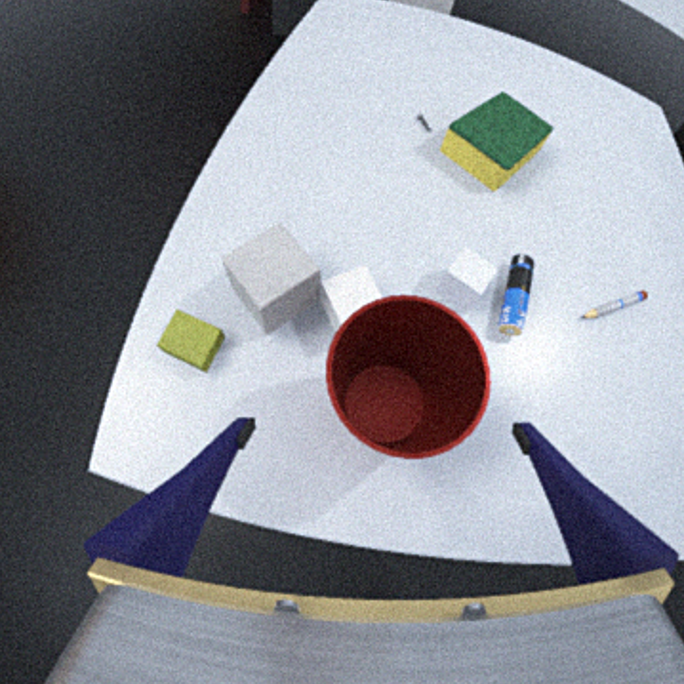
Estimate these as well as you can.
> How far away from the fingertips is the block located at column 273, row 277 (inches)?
The block located at column 273, row 277 is 5.7 inches away.
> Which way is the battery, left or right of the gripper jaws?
Easy: right.
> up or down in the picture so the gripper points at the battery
It's up.
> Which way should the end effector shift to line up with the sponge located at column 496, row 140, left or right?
Right, as far as I can tell.
